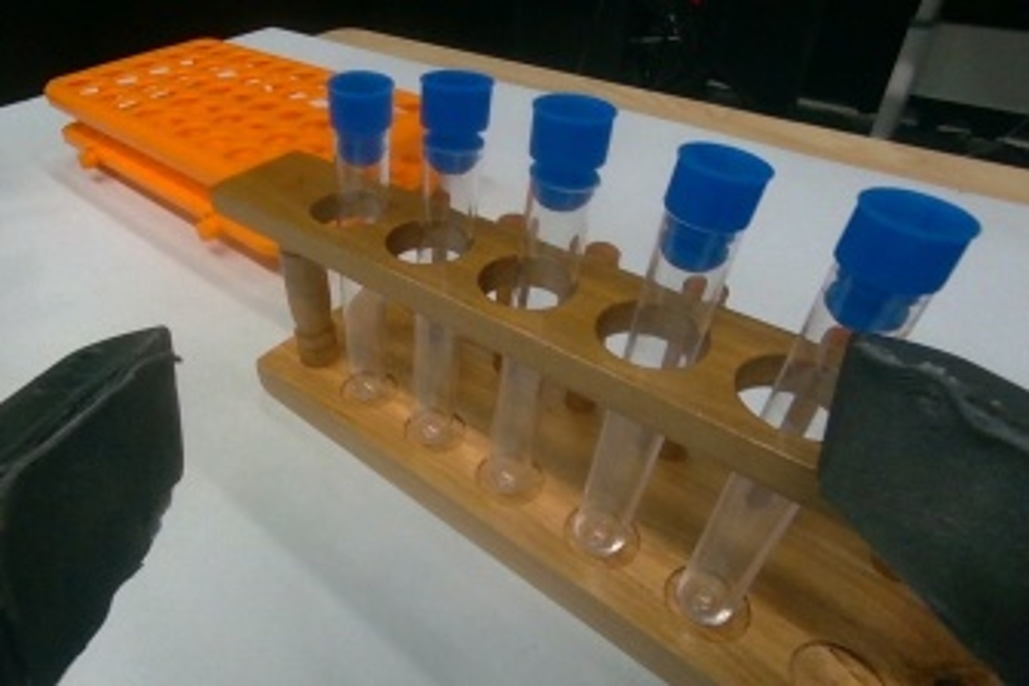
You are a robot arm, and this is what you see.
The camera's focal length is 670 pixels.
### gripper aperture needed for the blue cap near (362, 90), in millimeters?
14 mm

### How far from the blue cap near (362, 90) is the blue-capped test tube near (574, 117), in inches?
2.2 in

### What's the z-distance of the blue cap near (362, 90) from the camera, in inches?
6.2 in

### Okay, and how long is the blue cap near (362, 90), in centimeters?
2.2 cm

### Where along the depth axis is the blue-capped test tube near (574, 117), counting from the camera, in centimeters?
12.4 cm

